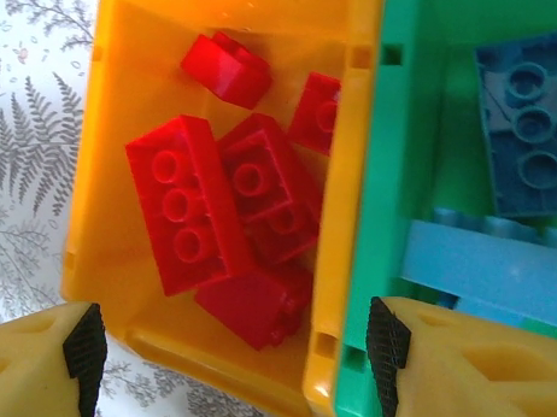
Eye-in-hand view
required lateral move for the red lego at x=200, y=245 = Left.
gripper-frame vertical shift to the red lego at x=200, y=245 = Down by 1.5 inches.
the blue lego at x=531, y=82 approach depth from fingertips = 3.6 inches.
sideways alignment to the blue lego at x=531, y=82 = Right by 4.2 inches.
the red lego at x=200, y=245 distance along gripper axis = 2.9 inches.
